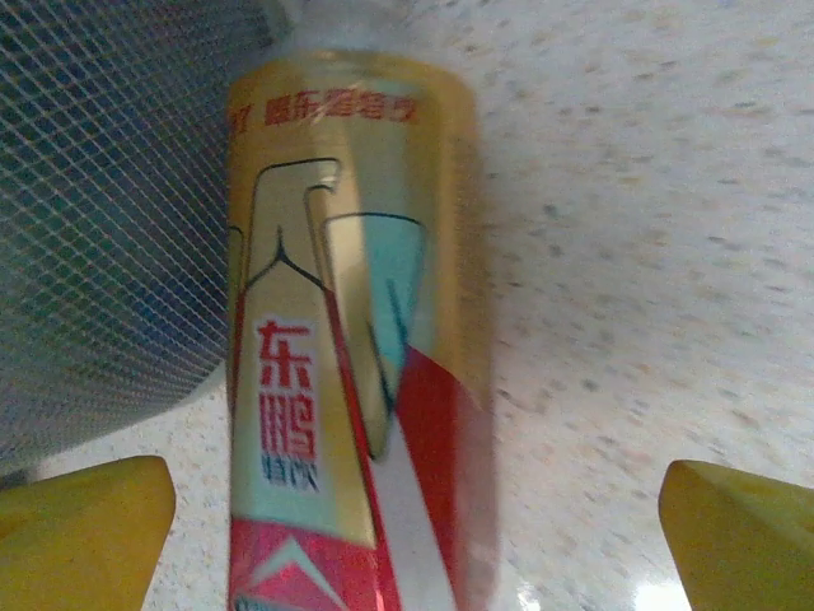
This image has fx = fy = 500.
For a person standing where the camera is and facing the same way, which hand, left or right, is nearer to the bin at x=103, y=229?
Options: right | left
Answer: left
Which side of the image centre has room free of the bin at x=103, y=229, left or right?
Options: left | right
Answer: right
